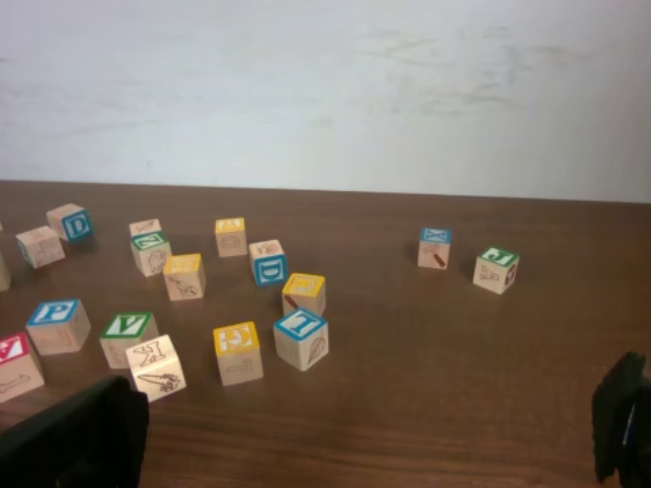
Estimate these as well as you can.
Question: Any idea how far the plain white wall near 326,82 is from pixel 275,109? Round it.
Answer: about 8 centimeters

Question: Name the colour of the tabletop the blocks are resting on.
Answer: Dark brown

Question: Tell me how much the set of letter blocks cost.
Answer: Can't tell from the photo

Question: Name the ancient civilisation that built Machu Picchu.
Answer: The Inca

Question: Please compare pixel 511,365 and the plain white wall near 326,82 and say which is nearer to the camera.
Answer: pixel 511,365

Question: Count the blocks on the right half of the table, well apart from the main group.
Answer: Two

